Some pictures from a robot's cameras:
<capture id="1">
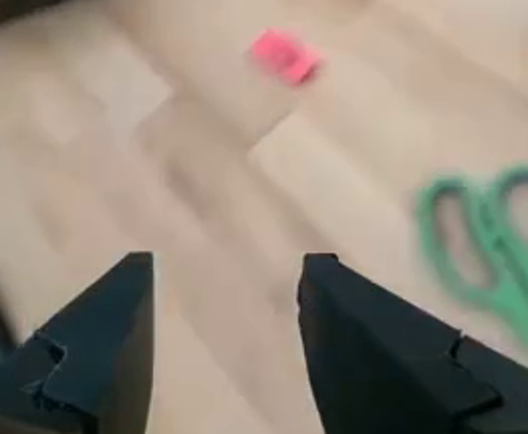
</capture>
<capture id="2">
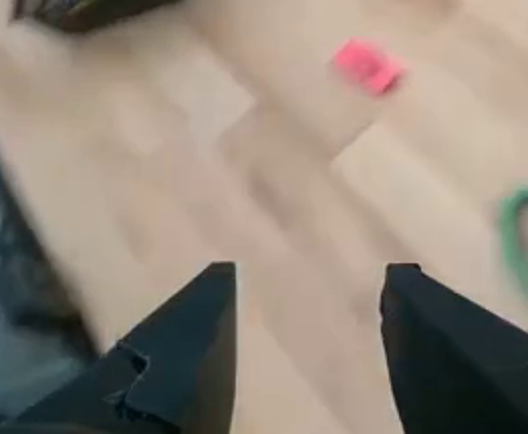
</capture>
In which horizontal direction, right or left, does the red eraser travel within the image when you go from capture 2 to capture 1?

left

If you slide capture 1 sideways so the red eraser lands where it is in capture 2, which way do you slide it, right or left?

right

